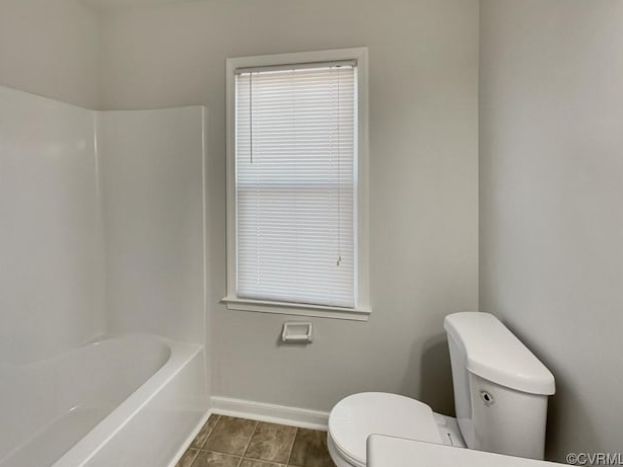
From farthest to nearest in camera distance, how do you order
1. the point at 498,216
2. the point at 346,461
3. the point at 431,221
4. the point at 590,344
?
the point at 431,221 → the point at 498,216 → the point at 346,461 → the point at 590,344

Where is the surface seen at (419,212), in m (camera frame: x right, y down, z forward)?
(0.59, -0.12, 1.76)

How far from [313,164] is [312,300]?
80cm

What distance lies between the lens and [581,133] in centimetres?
89

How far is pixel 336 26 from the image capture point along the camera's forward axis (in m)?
1.80

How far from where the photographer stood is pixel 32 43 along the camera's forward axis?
1.75 metres

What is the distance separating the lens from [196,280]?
2.01 m

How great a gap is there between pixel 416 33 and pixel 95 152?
205 centimetres

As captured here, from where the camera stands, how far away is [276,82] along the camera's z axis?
1.89 metres

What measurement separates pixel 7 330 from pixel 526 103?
249cm

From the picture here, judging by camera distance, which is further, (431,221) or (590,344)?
(431,221)

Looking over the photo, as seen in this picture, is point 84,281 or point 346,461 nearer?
point 346,461

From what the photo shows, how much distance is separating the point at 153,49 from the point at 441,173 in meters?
1.94

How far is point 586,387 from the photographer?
881 mm

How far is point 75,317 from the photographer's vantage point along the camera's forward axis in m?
1.97

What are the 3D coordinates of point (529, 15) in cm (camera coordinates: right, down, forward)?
(80, -80, 117)

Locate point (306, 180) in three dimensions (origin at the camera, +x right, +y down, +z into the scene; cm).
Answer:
(-3, -31, 188)

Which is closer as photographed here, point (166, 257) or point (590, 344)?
point (590, 344)

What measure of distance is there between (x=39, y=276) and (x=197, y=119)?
1.21 m

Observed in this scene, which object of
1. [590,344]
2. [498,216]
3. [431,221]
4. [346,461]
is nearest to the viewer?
[590,344]

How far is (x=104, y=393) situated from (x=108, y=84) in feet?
6.45

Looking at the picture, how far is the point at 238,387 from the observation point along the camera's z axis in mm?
2048

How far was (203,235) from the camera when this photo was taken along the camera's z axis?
1.98 metres
